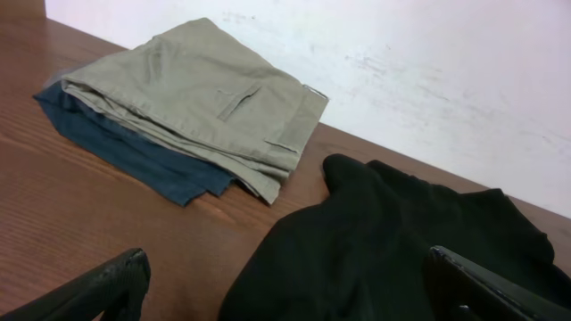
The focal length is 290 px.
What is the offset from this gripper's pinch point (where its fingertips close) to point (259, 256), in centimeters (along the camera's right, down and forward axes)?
(-2.7, 5.9, 18.6)

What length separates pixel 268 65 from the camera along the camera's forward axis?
17.94 inches

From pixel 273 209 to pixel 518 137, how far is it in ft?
1.739

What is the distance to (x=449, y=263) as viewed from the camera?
8.2cm

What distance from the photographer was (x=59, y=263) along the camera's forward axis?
0.710ft

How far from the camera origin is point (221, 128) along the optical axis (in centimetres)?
32.9

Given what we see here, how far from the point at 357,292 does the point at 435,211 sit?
228mm

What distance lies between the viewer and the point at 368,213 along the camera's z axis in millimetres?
377

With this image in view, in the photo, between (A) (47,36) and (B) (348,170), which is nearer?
(B) (348,170)

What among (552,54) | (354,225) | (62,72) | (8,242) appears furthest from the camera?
(552,54)

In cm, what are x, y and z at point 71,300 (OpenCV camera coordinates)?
(-4.7, 3.1, 6.2)

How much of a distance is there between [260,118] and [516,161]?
0.547 metres

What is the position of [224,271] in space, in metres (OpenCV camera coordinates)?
(-0.057, 0.099, 0.259)

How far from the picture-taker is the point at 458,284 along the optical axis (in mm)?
77

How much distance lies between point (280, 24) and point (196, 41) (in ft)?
0.514

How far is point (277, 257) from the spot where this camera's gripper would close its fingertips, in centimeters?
19.9

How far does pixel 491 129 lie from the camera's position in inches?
22.13

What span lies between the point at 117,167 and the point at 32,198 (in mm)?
76

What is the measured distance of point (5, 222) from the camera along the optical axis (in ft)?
0.747

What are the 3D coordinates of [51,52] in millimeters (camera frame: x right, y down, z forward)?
(-381, -176, 462)

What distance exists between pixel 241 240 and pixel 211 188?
6.6 centimetres

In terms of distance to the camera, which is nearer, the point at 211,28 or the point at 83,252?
the point at 83,252

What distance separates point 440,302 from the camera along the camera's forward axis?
8.5 cm

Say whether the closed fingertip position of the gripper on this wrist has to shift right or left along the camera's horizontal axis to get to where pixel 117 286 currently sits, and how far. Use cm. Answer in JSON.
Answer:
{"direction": "left", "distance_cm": 4.5}

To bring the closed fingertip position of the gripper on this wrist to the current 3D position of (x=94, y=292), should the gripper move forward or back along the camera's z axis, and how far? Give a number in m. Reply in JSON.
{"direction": "back", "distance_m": 0.026}

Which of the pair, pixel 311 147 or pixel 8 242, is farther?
pixel 311 147

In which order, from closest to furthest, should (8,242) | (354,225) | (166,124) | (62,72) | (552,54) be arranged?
(8,242) < (166,124) < (354,225) < (62,72) < (552,54)
